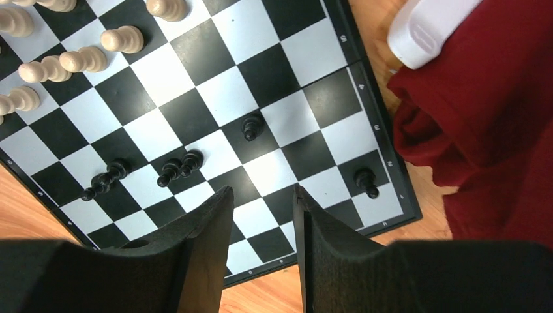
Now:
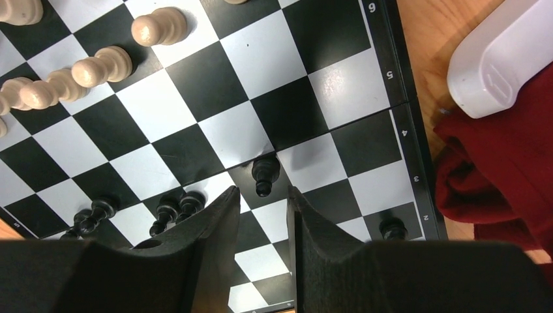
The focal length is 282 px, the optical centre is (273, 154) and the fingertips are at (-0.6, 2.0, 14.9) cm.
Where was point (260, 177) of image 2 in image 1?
[248, 129]
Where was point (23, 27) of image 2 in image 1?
[60, 13]
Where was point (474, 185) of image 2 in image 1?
[420, 126]
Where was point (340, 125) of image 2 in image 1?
[309, 83]
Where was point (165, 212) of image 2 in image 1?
[170, 168]
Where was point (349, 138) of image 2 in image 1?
[318, 93]
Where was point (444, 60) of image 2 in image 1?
[386, 28]
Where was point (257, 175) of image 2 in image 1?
[245, 129]
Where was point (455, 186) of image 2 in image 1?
[406, 128]
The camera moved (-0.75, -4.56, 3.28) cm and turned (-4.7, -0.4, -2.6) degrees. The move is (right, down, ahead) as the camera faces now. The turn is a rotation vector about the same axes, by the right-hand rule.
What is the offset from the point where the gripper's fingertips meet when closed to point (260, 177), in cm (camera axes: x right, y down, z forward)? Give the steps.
Match in image 1: (248, 129)
Lens distortion: small
With the camera's turn undone = (248, 129) rotated by (4.7, 0.4, 2.6) degrees = (251, 104)
Shift in y = 104 − 177 = -73 px
Pixels from centre = 104 − 154 = -50 px
Depth = (focal length × move down − pixels from centre × move ahead) ÷ shift = (282 × (-4.56) − (-50) × 3.28) ÷ (-73) = (-1285.92 − (-164)) ÷ (-73) = -1121.92 ÷ (-73) = 15.4 cm
Right of the camera = (x − centre x) × depth ÷ focal length = (260 − 273) × 15.4 ÷ 282 = -0.7 cm
Down from the camera = (y − centre y) × depth ÷ focal length = (177 − 154) × 15.4 ÷ 282 = 1.3 cm
Offset = (right, down, depth) − fingertips = (-0.7, 1.3, 15.4) − (-0.6, 2.0, 14.9) = (-0.1, -0.7, 0.5) cm
Is that point where the fingertips would close? maybe
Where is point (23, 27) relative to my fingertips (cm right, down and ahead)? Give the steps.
Match in image 1: (60, 13)
Lens distortion: small
With the camera's turn undone = (60, 13) rotated by (4.7, 0.4, 2.6) degrees = (60, -26)
Shift in y = -26 − 27 = -53 px
Pixels from centre = -26 − 154 = -180 px
Depth = (focal length × move down − pixels from centre × move ahead) ÷ shift = (282 × (-4.56) − (-180) × 3.28) ÷ (-53) = (-1285.92 − (-590.4)) ÷ (-53) = -695.52 ÷ (-53) = 13.1 cm
Right of the camera ≈ -11.8 cm
Down from the camera ≈ -6.1 cm
Offset = (right, down, depth) − fingertips = (-11.8, -6.1, 13.1) − (-0.6, 2.0, 14.9) = (-11.2, -8.1, -1.8) cm
Is that point where the fingertips would close? no
